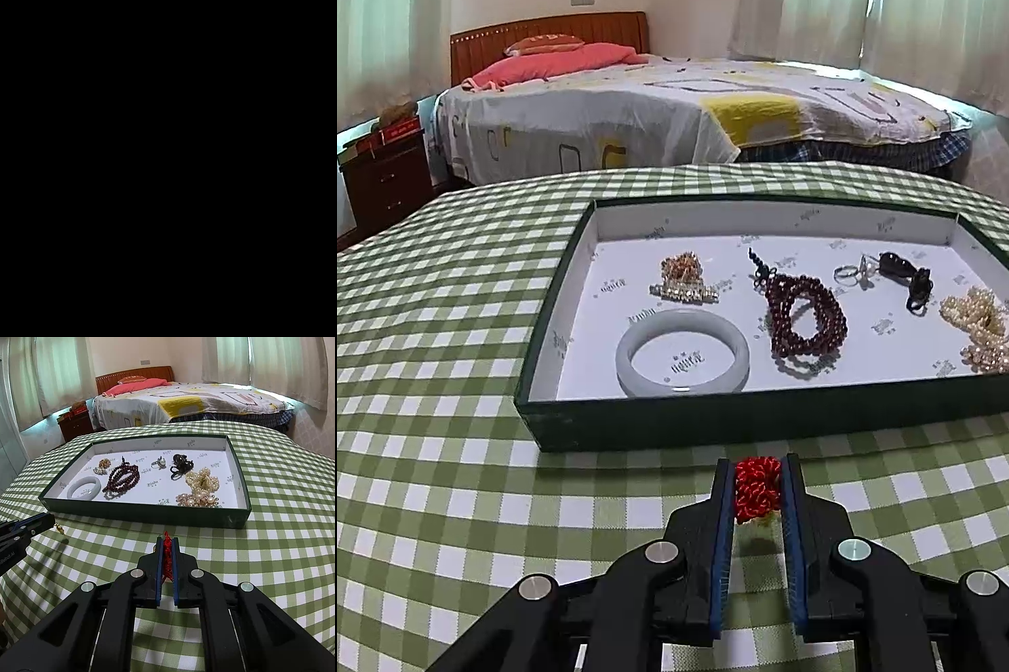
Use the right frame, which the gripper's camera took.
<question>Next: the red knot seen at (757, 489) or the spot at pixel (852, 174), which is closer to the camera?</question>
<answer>The red knot seen at (757, 489)</answer>
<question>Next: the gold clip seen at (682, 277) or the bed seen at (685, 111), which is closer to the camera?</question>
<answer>The gold clip</answer>
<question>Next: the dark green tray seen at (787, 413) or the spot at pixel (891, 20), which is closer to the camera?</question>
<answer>The dark green tray seen at (787, 413)</answer>
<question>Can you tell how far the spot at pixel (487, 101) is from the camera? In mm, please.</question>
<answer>1220 millimetres</answer>
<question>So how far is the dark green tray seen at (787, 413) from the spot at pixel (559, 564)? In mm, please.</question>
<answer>113 millimetres</answer>
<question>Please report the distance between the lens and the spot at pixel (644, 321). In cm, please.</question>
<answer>23.7 centimetres</answer>
